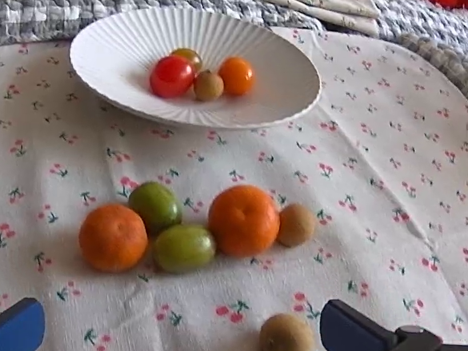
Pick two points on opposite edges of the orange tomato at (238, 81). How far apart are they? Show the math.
Physical span ≈ 3.8 cm
Opposite edges: (230, 56), (244, 96)
Span in pixels = sqrt((244 - 230)^2 + (96 - 56)^2) = 42 px
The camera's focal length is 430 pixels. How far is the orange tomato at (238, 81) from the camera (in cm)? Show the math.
Depth = focal length * physical span / span in pixels = 430 * 3.8 / 42 = 38.9 cm
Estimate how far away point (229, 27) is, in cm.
41.7
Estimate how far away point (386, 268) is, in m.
0.256
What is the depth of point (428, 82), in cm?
42.8
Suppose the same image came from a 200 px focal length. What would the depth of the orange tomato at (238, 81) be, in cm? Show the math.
Depth = focal length * physical span / span in pixels = 200 * 3.8 / 42 = 18.1 cm
